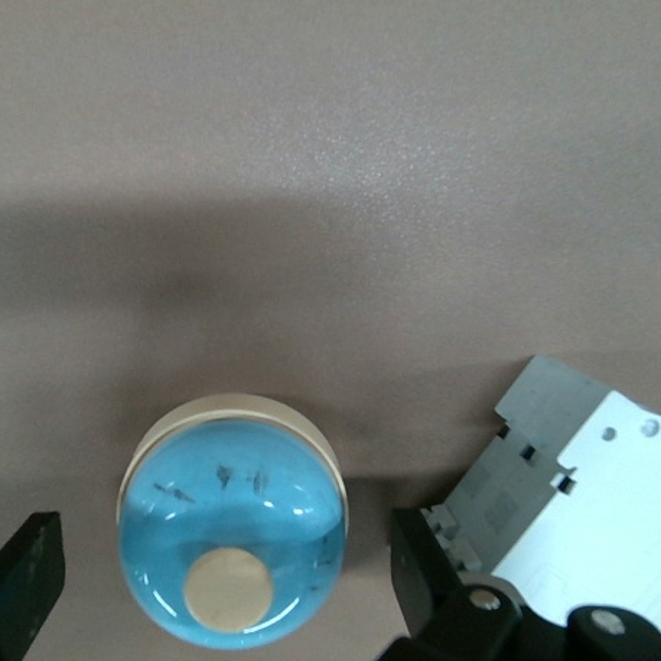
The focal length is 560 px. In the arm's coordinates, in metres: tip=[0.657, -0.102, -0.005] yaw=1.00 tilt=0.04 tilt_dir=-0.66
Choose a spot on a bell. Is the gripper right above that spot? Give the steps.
Bell: pixel (233, 524)
Where the gripper would land: (226, 520)
Offset right in the image ~ 0.004 m
Offset up in the image ~ 0.019 m
Image right, in the arm's axes = (cos(yaw), sin(yaw)) = (cos(1.00), sin(1.00)) = (0.540, 0.841)
Image up, in the arm's axes = (-sin(yaw), cos(yaw)) = (-0.841, 0.540)
Move = offset right * image right + offset up * image up = 0.004 * (0.540, 0.841) + 0.019 * (-0.841, 0.540) = (-0.014, 0.014) m
Target = tip + move = (0.657, -0.102) + (-0.014, 0.014) = (0.643, -0.088) m
Length of the move = sqrt((-0.014)**2 + 0.014**2) = 0.01980 m
Lined up (within 0.02 m)? 0.01980 < 0.02, so yes
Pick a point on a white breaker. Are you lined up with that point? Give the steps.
White breaker: pixel (606, 504)
Where the gripper would land: (226, 520)
Offset right in the image ~ 0.089 m
Offset up in the image ~ 0.023 m
Image right, in the arm's axes = (cos(yaw), sin(yaw)) = (cos(1.00), sin(1.00)) = (0.540, 0.841)
Image up, in the arm's axes = (-sin(yaw), cos(yaw)) = (-0.841, 0.540)
Move = offset right * image right + offset up * image up = 0.089 * (0.540, 0.841) + 0.023 * (-0.841, 0.540) = (0.029, 0.087) m
Target = tip + move = (0.657, -0.102) + (0.029, 0.087) = (0.686, -0.015) m
Length of the move = sqrt(0.029**2 + 0.087**2) = 0.092 m
Lined up (within 0.02 m)? 0.092 >= 0.02, so no
